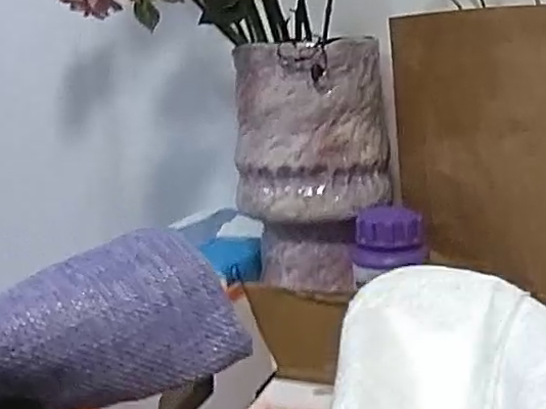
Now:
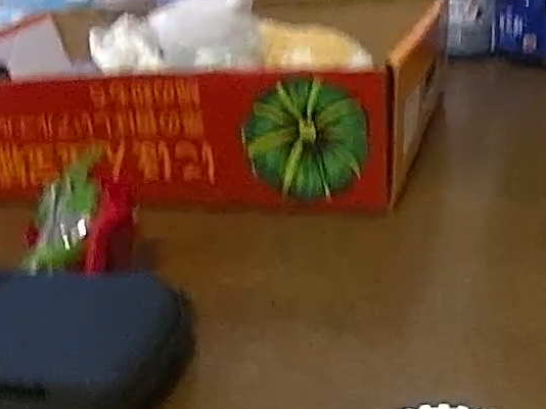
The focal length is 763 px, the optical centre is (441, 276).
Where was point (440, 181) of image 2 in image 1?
out of view
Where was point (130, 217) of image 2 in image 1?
out of view
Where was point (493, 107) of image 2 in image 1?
out of view
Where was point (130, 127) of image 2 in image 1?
out of view
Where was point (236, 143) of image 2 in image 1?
out of view
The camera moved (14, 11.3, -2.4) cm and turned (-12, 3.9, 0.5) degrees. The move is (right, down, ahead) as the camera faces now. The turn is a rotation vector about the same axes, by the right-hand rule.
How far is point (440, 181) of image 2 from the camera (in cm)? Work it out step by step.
In image 1: out of view, so can't triangulate
Estimated depth ≈ 38.8 cm
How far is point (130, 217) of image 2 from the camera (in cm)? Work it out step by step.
In image 1: out of view, so can't triangulate
Estimated depth ≈ 28.0 cm
